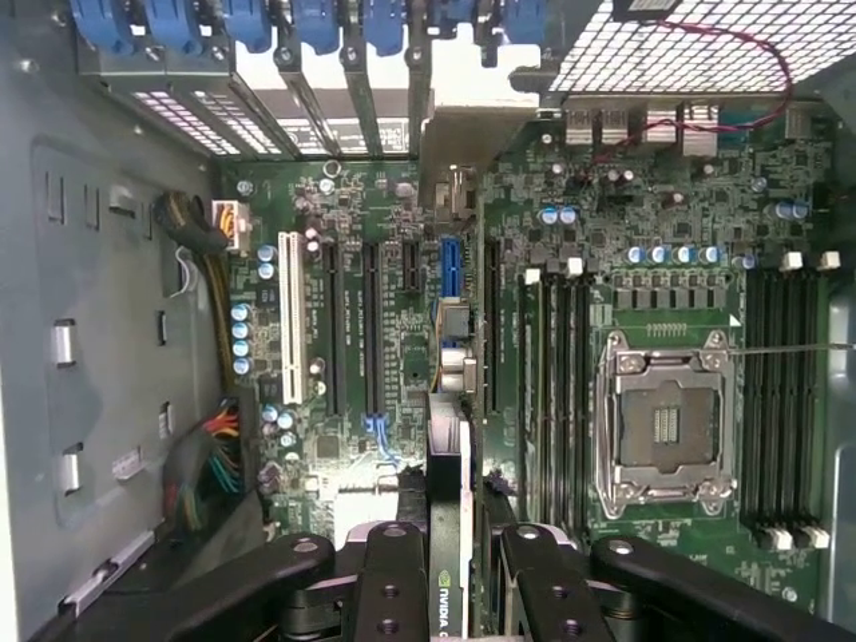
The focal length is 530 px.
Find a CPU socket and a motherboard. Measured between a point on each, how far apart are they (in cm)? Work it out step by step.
CPU socket: pixel (664, 417), depth ≈ 28.2 cm
Motherboard: pixel (619, 304), depth ≈ 27.4 cm
Offset across the image ≈ 6.7 cm
Depth offset = 28.2 − 27.4 = 0.8 cm
Distance = √(offset across the image² + depth offset²) = √(6.7² + 0.8²) = 6.7 cm
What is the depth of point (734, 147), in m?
0.28
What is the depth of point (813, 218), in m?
0.28
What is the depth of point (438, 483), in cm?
13.1
